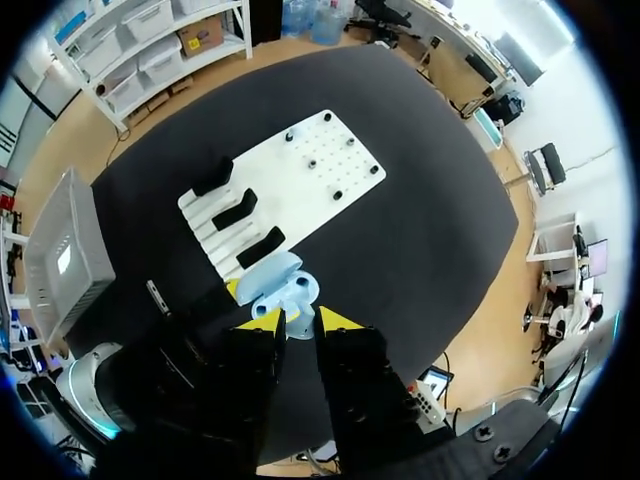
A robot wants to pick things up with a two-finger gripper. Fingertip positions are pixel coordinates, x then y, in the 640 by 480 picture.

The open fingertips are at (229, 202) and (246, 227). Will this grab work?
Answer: Yes

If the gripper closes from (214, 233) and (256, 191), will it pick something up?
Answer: Yes

